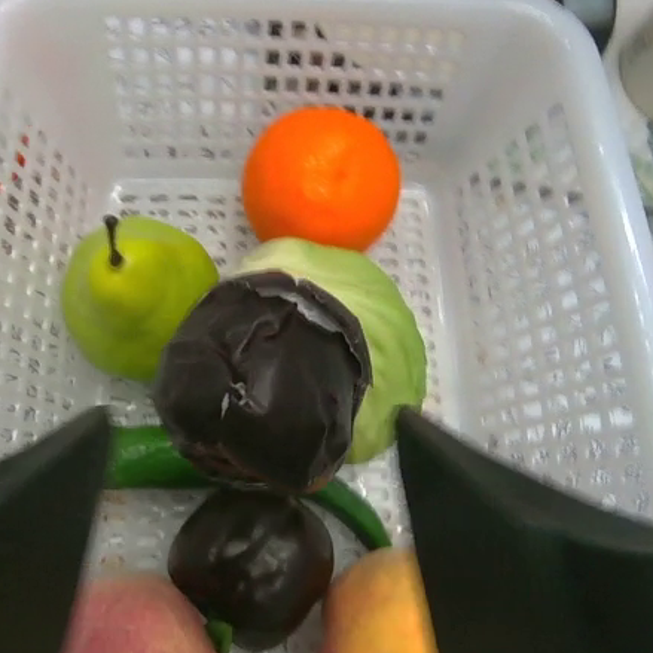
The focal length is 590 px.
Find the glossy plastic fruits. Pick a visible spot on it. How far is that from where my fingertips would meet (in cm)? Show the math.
Where the fingertips would meet: at (250, 421), depth ≈ 14.9 cm
Glossy plastic fruits: at (319, 177), depth ≈ 25.4 cm
Forward = object depth − fingertip depth = 25.4 − 14.9 = 10.5 cm
Right of the fingertips ≈ 2.9 cm
Down from the fingertips ≈ -9.2 cm
Straight-line distance = √(forward² + right² + down²) = √(10.5² + 2.9² + (-9.2)²) = 14.3 cm
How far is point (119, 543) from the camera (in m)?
0.274
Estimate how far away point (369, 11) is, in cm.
25.2
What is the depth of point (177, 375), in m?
0.152
